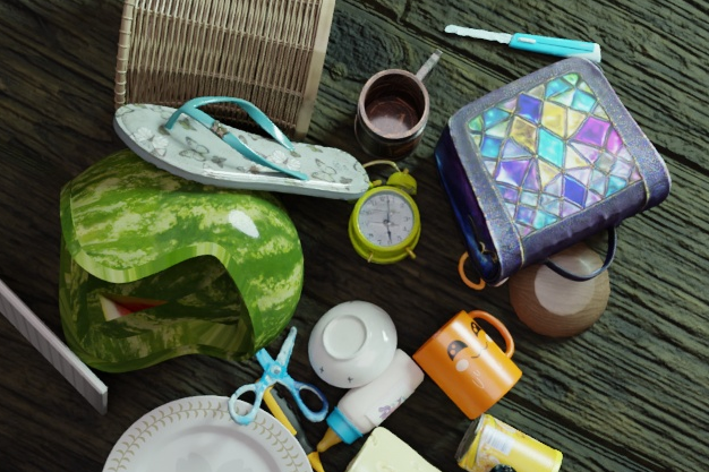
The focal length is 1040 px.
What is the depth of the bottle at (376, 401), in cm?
116.3
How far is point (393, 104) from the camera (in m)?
1.104
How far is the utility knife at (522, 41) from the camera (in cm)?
119.6
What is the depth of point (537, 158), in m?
1.067
